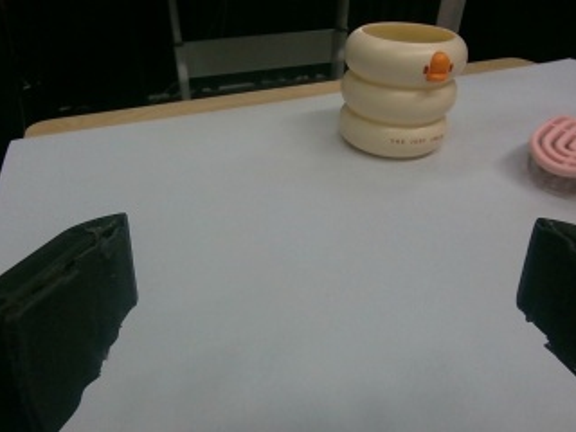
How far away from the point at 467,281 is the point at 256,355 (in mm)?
134

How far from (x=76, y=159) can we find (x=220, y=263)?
197mm

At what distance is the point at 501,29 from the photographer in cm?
137.7

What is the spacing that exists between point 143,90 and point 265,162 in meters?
1.483

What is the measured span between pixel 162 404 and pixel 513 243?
9.32 inches

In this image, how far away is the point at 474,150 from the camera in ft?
1.221

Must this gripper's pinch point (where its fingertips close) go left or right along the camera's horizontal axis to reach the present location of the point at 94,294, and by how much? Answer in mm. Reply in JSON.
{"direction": "left", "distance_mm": 45}

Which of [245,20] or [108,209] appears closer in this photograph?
[108,209]

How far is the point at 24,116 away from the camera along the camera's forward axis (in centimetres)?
134.1

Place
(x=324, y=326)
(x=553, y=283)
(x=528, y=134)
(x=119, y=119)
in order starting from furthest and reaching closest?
1. (x=119, y=119)
2. (x=528, y=134)
3. (x=324, y=326)
4. (x=553, y=283)

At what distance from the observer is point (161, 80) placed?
1692 millimetres

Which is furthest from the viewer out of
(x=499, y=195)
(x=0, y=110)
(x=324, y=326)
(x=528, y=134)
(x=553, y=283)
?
(x=0, y=110)

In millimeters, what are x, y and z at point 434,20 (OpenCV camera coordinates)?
(777, -1033, 2053)

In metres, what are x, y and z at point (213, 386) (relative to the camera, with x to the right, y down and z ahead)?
(-0.034, 0.078, 0.180)

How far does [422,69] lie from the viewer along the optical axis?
301 mm

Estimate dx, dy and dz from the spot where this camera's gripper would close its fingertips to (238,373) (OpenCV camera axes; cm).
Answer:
(-3.4, 6.7, 7.2)

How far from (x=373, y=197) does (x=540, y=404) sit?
0.172 m

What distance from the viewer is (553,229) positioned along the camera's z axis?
0.080 meters

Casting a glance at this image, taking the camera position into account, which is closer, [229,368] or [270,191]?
[229,368]

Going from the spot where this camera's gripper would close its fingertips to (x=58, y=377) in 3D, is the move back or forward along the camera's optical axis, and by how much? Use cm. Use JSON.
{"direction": "back", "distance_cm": 5.2}

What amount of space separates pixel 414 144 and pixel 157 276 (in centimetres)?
23.8

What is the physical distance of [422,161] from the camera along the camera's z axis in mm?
354

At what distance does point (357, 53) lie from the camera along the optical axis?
321 millimetres

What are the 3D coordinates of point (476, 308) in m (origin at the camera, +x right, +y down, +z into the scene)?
(0.106, 0.052, 0.218)

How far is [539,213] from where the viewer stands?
0.292 meters

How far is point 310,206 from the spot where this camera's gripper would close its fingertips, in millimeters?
182

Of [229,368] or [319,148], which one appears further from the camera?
[319,148]
